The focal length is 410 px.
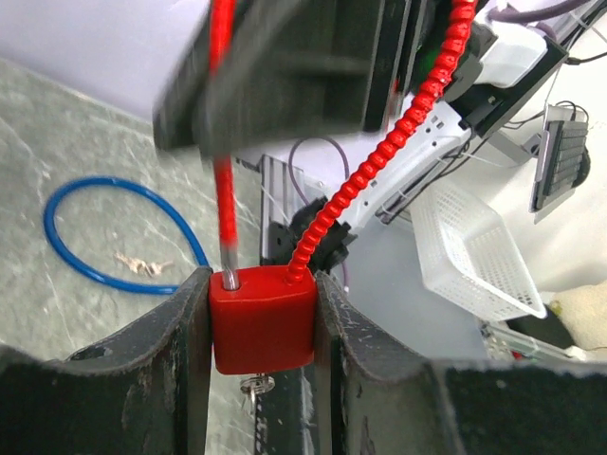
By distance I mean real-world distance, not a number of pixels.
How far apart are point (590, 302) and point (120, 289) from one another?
5.190ft

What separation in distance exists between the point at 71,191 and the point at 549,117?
2.411 feet

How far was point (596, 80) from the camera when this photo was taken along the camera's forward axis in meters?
0.967

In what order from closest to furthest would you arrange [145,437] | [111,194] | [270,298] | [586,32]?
1. [145,437]
2. [270,298]
3. [111,194]
4. [586,32]

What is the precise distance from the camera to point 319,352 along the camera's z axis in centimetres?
11.6

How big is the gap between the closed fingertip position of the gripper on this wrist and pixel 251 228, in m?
0.534

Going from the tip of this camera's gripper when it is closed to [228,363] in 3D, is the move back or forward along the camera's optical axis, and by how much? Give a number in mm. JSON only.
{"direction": "back", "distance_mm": 22}

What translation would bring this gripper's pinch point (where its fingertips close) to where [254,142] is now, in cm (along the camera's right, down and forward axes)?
(-0.1, -4.2, -3.3)

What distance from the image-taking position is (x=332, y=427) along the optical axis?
89mm

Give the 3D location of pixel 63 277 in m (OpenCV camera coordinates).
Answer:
(-0.275, 0.057, 0.453)

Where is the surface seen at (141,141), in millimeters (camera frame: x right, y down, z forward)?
(-269, -143, 669)

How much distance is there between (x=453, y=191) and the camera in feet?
3.316

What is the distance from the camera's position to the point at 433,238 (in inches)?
32.84

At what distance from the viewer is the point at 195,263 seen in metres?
0.568

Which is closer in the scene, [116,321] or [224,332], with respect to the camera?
[224,332]

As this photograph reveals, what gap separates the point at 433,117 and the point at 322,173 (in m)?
0.399

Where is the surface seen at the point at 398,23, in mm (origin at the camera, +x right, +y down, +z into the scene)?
(33, -71, 143)

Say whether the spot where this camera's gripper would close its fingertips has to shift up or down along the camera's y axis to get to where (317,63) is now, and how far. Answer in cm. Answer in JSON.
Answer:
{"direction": "up", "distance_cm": 7.3}

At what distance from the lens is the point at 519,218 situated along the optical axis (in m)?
1.304

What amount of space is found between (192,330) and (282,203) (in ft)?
2.216

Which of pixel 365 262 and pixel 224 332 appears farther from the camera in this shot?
pixel 365 262

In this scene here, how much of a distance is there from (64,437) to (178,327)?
4.3 cm

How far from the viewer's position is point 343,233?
53.3cm

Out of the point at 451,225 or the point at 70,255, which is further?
the point at 451,225

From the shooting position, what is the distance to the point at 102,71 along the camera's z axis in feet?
2.261

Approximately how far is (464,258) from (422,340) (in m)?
0.365

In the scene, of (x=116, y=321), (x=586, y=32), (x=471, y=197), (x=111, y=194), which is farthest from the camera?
(x=471, y=197)
